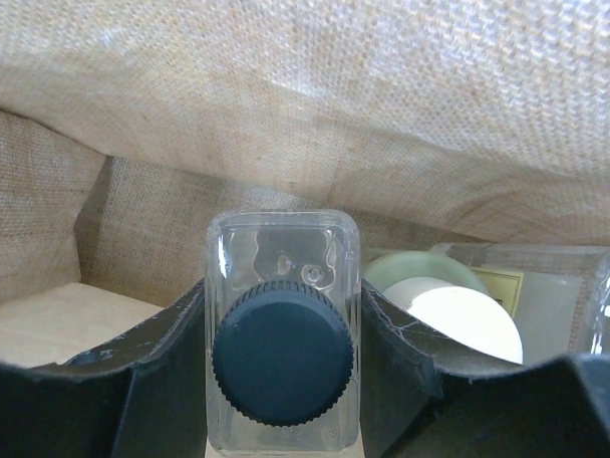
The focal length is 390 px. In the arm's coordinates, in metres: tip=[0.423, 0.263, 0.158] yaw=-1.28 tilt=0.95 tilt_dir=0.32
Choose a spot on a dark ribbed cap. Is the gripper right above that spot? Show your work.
Dark ribbed cap: at (281, 332)
Spot straight below the gripper: (284, 286)
Error right in the image ≈ 0.002 m
Error up in the image ≈ -0.009 m
Image right, in the arm's axes = (cos(yaw), sin(yaw)) = (cos(-1.28), sin(-1.28)) = (0.287, -0.958)
Image up, in the arm's axes = (-sin(yaw), cos(yaw)) = (0.958, 0.287)
Move = error right × image right + error up × image up = 0.002 × (0.287, -0.958) + (-0.009) × (0.958, 0.287) = (-0.008, -0.004) m
Goal = tip + move = (0.423, 0.263) + (-0.008, -0.004) = (0.415, 0.259) m
Length of the move = √((-0.008)² + (-0.004)²) = 0.009 m
Lined up (within 0.02 m)? 0.009 < 0.02, so yes
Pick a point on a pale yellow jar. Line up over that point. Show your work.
Pale yellow jar: at (449, 302)
Spot straight below the gripper: (284, 286)
Error right in the image ≈ 0.061 m
Error up in the image ≈ -0.007 m
Image right, in the arm's axes = (cos(yaw), sin(yaw)) = (cos(-1.28), sin(-1.28)) = (0.287, -0.958)
Image up, in the arm's axes = (-sin(yaw), cos(yaw)) = (0.958, 0.287)
Move = error right × image right + error up × image up = 0.061 × (0.287, -0.958) + (-0.007) × (0.958, 0.287) = (0.011, -0.060) m
Goal = tip + move = (0.423, 0.263) + (0.011, -0.060) = (0.434, 0.203) m
Length of the move = √(0.011² + (-0.060)²) = 0.061 m
Lined up to begin with (within 0.02 m)? 0.061 ≥ 0.02, so no
